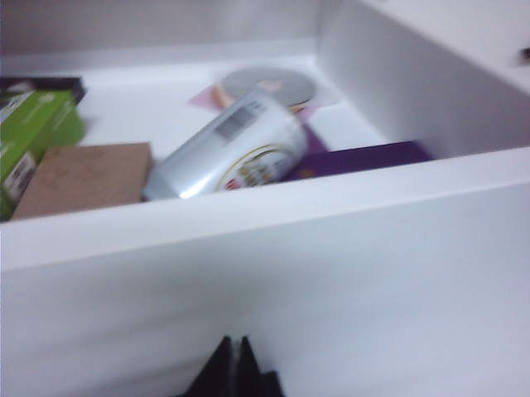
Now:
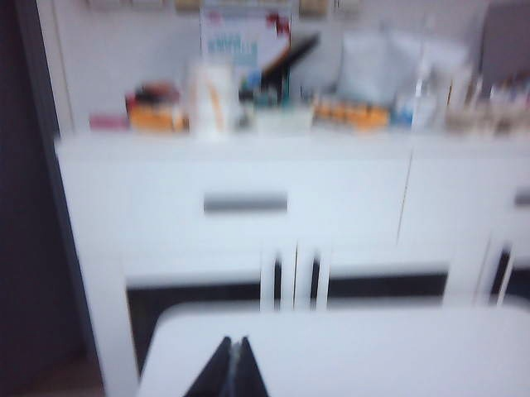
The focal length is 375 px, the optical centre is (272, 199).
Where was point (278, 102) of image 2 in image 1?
out of view
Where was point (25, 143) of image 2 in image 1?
out of view
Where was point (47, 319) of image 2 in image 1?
out of view
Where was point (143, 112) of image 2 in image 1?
out of view
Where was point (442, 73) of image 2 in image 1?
out of view
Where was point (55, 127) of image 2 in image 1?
out of view
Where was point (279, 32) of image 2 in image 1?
out of view
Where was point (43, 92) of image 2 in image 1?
out of view
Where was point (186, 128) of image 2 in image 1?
out of view
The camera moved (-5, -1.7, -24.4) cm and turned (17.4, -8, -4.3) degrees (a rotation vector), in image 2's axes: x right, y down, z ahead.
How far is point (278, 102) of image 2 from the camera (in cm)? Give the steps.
Match in image 1: out of view, so can't triangulate
Depth: about 93.2 cm
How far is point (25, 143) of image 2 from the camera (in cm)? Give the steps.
Match in image 1: out of view, so can't triangulate
Depth: about 121.4 cm
